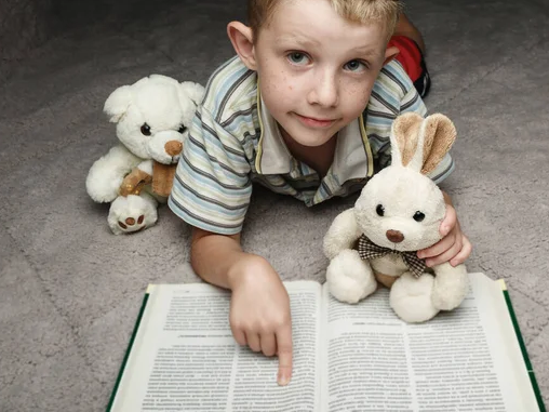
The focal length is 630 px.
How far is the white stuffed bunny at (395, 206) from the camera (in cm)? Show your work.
Opposite edges: (408, 113), (408, 323)
Real size ≈ 22.8 cm
Apparent size = 323 − 113 = 210 px
Depth = focal length × real size / apparent size = 630 × 22.8 / 210 = 68.4 cm
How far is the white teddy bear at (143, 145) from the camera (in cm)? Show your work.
Opposite edges: (168, 76), (113, 233)
Real size ≈ 24.2 cm
Apparent size = √((168 − 113)² + (233 − 76)²) = 166 px
Depth = focal length × real size / apparent size = 630 × 24.2 / 166 = 91.8 cm
